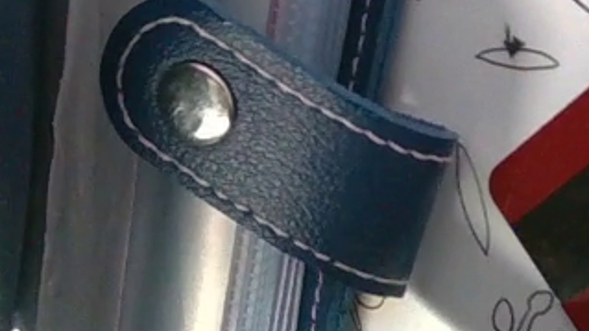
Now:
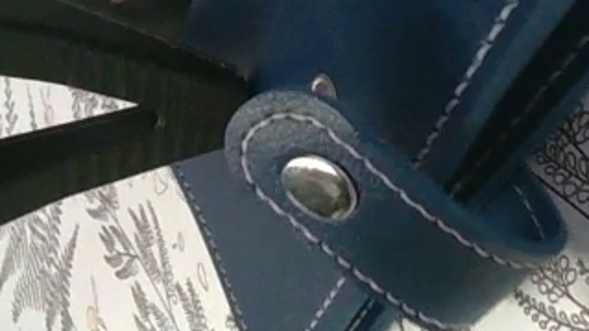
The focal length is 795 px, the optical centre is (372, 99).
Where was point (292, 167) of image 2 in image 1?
moved
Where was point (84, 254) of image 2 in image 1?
out of view
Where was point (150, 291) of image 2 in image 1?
out of view
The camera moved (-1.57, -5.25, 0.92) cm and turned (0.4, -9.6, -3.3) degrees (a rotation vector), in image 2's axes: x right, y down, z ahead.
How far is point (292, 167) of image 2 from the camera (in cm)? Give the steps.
Same point in image 1: it moved, so can't triangulate
Estimated depth ~ 9.4 cm
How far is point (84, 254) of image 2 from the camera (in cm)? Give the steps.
Same point in image 1: out of view, so can't triangulate
Estimated depth ~ 25.5 cm
